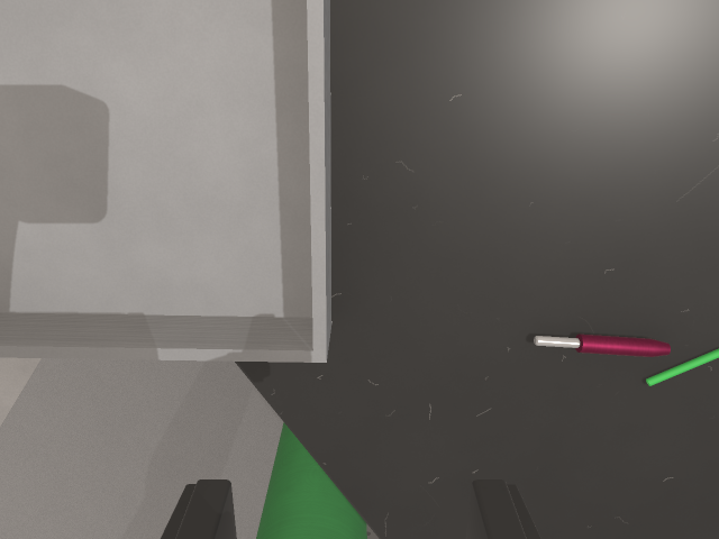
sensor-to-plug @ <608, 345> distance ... 8.2 inches.
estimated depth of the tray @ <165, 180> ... 7.6 inches.
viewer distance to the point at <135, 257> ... 8.0 inches.
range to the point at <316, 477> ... 17.0 inches.
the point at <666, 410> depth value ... 9.0 inches.
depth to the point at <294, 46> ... 7.0 inches.
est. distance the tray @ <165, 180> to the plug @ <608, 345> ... 7.2 inches.
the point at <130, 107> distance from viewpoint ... 7.2 inches.
